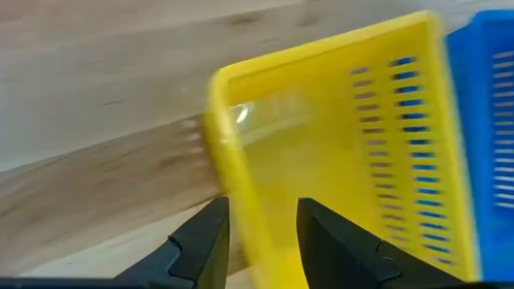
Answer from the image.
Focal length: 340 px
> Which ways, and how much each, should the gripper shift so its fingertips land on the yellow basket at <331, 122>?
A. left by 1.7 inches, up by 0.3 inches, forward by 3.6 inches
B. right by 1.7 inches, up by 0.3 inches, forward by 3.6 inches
B
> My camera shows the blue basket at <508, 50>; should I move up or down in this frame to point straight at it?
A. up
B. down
A
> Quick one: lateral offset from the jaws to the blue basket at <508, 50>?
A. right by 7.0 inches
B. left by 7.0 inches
A
